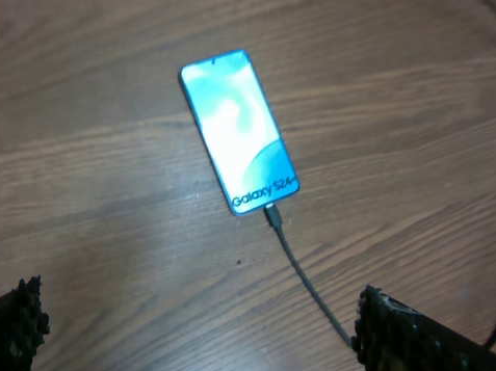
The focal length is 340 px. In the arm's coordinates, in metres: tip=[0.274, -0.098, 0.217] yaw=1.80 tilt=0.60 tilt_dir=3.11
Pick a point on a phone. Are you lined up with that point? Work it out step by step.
Phone: pixel (225, 94)
Going straight down, the gripper lands at: (159, 252)
Error right in the picture ≈ 0.062 m
Error up in the picture ≈ 0.158 m
Picture right, in the arm's axes = (cos(yaw), sin(yaw)) = (cos(1.80), sin(1.80)) = (-0.227, 0.974)
Picture up, in the arm's axes = (-sin(yaw), cos(yaw)) = (-0.974, -0.227)
Move = error right × picture right + error up × picture up = 0.062 × (-0.227, 0.974) + 0.158 × (-0.974, -0.227) = (-0.168, 0.025) m
New position = tip + move = (0.274, -0.098) + (-0.168, 0.025) = (0.106, -0.073) m
Length of the move = √((-0.168)² + 0.025²) = 0.170 m
Lined up (within 0.02 m)? 0.170 ≥ 0.02, so no
